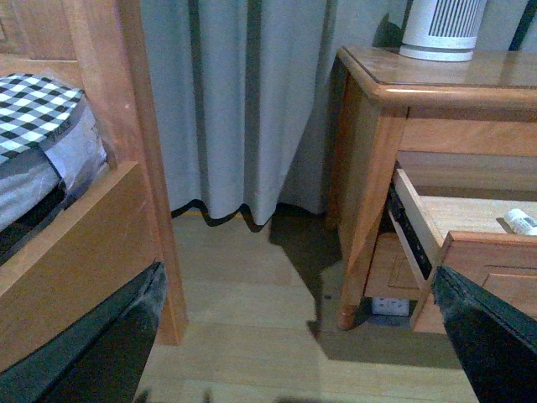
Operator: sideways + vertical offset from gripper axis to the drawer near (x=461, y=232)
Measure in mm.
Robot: It's 173 mm right and 109 mm down.
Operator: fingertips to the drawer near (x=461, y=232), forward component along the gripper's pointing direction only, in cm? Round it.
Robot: Still 18 cm.
